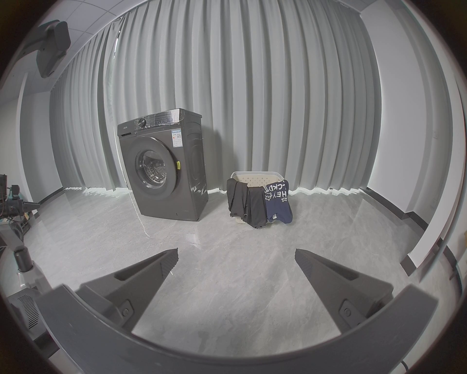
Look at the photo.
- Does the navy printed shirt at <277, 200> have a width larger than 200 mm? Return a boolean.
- false
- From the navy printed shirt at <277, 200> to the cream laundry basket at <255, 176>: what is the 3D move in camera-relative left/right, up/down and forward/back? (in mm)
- left 105 mm, up 171 mm, forward 240 mm
